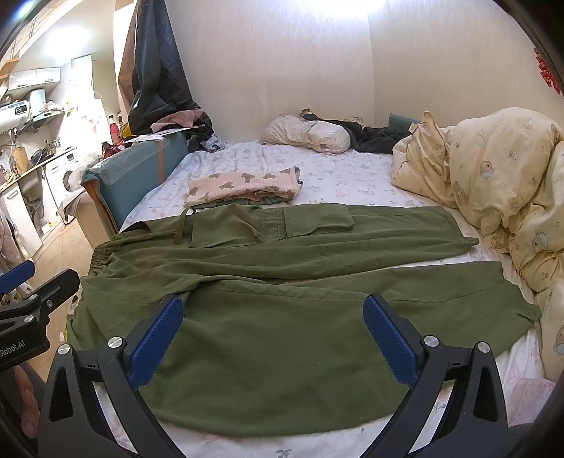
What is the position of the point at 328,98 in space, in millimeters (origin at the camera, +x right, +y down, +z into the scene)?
(419, -1068, 1424)

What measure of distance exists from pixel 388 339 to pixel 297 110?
67.48 inches

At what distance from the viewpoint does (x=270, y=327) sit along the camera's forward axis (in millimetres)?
277

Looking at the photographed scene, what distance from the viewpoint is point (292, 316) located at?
0.29 meters

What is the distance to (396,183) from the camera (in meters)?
0.66

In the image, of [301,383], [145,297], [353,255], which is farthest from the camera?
[353,255]

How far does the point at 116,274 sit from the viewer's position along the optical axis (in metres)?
0.36

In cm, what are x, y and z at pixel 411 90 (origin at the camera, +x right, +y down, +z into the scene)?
(92.8, -98.0, 100.7)

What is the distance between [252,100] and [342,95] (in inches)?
28.08

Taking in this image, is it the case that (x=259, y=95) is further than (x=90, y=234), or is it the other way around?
(x=259, y=95)

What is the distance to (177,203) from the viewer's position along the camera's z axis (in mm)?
624

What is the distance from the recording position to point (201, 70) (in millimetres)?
1183

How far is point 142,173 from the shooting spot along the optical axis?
2.092 feet

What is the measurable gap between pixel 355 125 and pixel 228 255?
1206mm

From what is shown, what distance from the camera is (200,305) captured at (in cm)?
30.6

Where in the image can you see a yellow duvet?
[494,183]

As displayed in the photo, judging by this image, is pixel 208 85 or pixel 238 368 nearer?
pixel 238 368

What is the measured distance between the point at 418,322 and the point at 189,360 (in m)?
0.34
